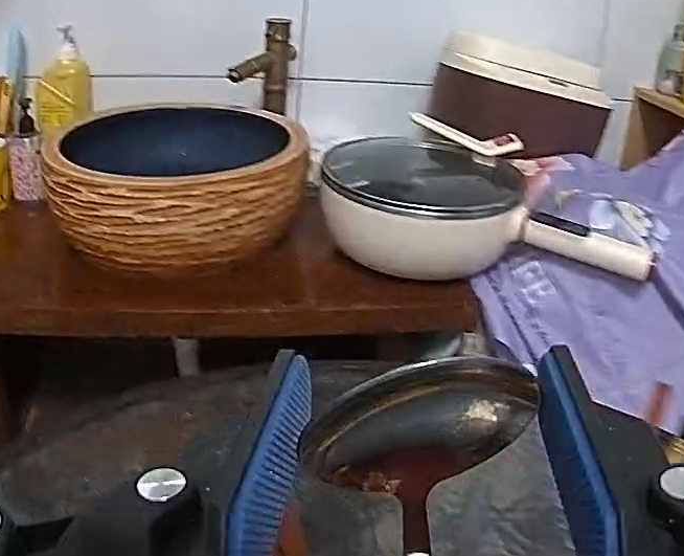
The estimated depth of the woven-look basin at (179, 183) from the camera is 723 millimeters.
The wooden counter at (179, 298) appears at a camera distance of 777 millimeters.
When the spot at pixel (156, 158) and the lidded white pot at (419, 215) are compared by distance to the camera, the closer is the lidded white pot at (419, 215).
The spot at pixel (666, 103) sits 1119 millimeters from the camera.
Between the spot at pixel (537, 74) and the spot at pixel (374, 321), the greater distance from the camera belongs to the spot at pixel (537, 74).
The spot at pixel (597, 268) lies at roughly 784 millimeters from the camera.
